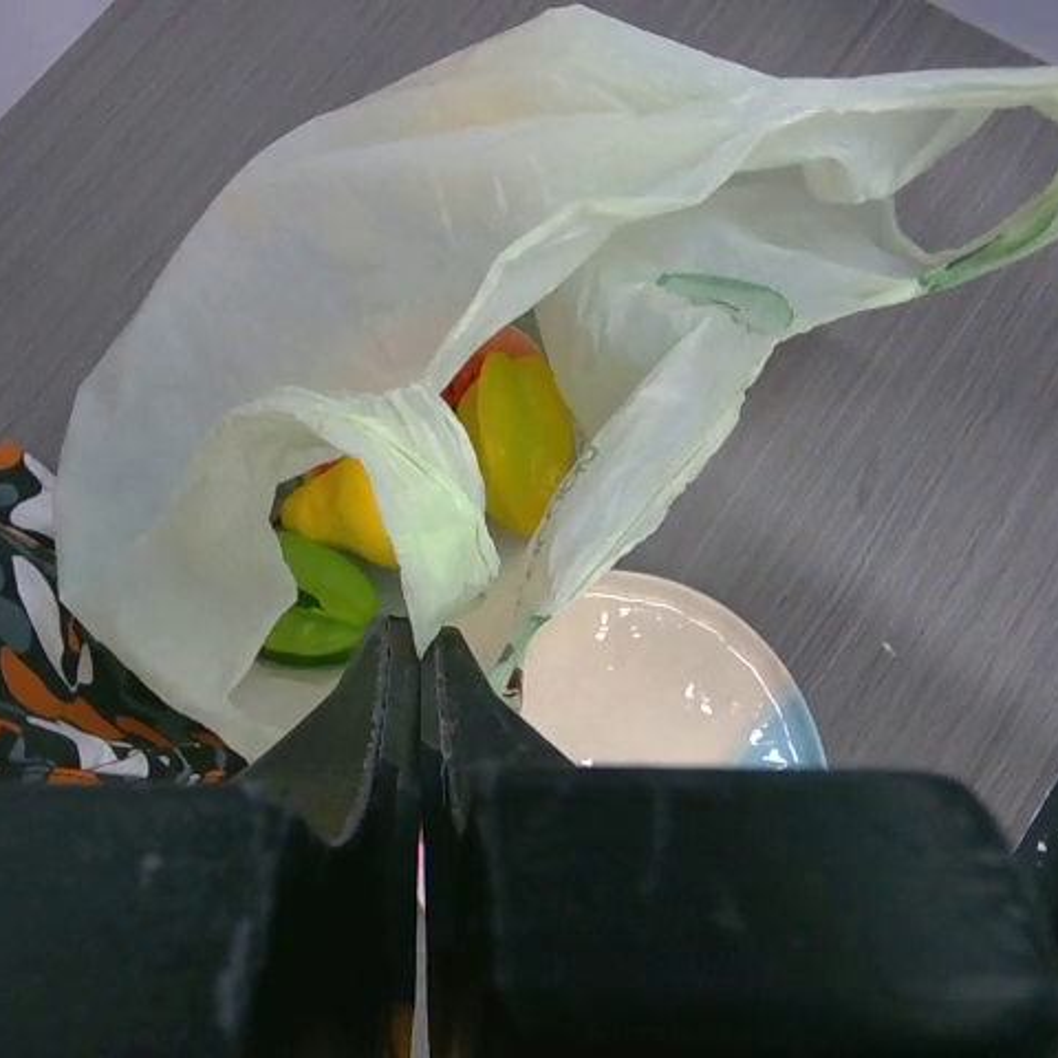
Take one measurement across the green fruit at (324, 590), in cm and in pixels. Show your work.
Physical span ≈ 5.7 cm
Edge pixels: (314, 664), (331, 549)
Span in pixels = √((331 - 314)² + (664 - 549)²) = 116 px
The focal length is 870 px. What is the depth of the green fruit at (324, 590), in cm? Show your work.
Distance from the camera = focal length · physical span / span in pixels = 870 · 5.7 / 116 = 42.8 cm
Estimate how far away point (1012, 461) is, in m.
0.451
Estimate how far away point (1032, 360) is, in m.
0.463
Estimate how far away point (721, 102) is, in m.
0.338
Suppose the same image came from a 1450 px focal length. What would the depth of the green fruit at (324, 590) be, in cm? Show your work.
Distance from the camera = focal length · physical span / span in pixels = 1450 · 5.7 / 116 = 71.2 cm
